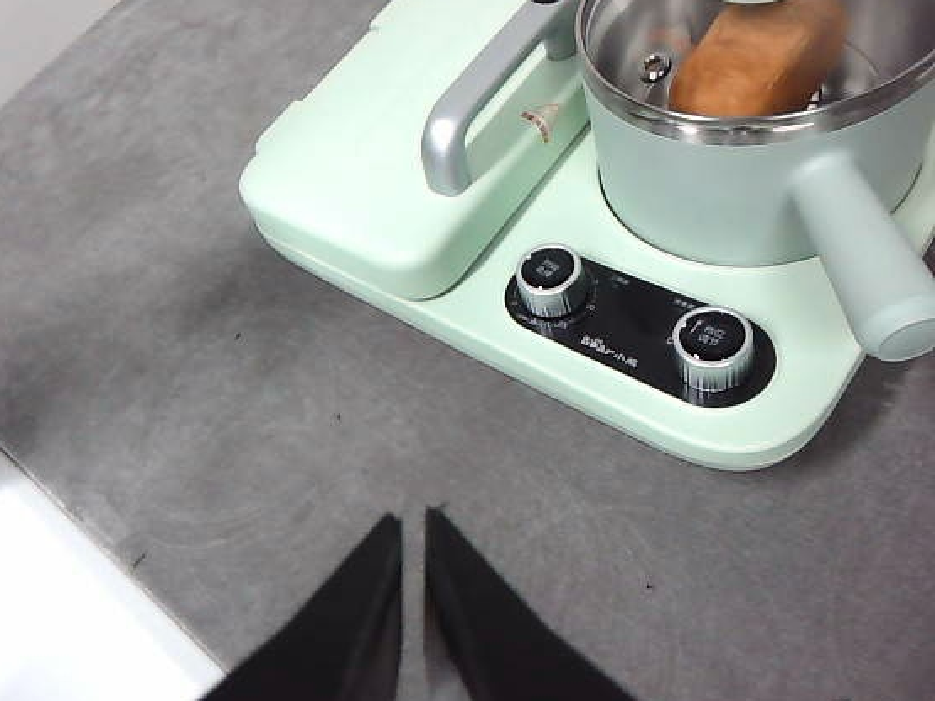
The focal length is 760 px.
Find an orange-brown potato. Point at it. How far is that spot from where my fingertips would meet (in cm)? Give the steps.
Where the fingertips would meet: pixel (415, 538), depth ~ 12.3 cm
Orange-brown potato: pixel (764, 56), depth ~ 32.5 cm
Forward = object depth - fingertip depth = 32.5 - 12.3 = 20.2 cm
Right of the fingertips ~ 15.0 cm
Down from the fingertips ~ -15.7 cm
Straight-line distance = sqrt(forward**2 + right**2 + down**2) = sqrt(20.2**2 + 15.0**2 + (-15.7)**2) = 29.7 cm
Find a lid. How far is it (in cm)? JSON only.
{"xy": [334, 186], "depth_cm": 44.5}
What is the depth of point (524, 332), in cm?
38.8
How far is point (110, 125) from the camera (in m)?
0.73
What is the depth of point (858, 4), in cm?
32.2
